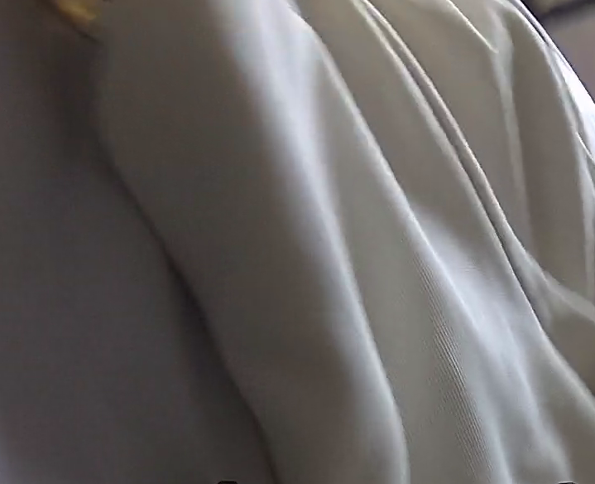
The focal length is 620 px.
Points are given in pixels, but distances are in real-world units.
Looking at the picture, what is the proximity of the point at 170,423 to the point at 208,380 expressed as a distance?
0.02 meters

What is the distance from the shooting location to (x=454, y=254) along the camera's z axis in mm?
250

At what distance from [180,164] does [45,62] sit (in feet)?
0.22

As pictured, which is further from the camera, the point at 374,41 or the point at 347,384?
the point at 374,41

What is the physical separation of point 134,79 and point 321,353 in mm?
89

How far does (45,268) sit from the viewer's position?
0.522 ft

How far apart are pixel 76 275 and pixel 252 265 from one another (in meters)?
0.05

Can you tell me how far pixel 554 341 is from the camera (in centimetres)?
30.9

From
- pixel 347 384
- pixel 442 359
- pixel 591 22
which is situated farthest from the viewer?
pixel 591 22

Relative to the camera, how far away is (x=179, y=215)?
16.2 centimetres

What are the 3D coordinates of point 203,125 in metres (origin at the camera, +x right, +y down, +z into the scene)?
(-0.024, -0.030, 0.156)

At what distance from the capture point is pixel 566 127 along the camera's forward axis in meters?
0.34

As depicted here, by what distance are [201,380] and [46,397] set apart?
45mm

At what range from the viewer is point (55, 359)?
15.2 cm

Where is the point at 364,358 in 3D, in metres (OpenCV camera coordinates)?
(0.018, 0.031, 0.163)

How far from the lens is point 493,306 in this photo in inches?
10.11

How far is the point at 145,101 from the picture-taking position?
15.9 cm

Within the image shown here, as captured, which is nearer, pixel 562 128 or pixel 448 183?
pixel 448 183

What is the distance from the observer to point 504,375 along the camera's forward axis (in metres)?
0.25

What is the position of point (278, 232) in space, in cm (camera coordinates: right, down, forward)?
(-0.5, -0.2, 15.7)

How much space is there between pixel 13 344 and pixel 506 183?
25.9 cm

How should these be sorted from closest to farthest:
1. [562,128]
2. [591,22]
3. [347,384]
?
[347,384], [562,128], [591,22]

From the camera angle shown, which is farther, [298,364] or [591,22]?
[591,22]
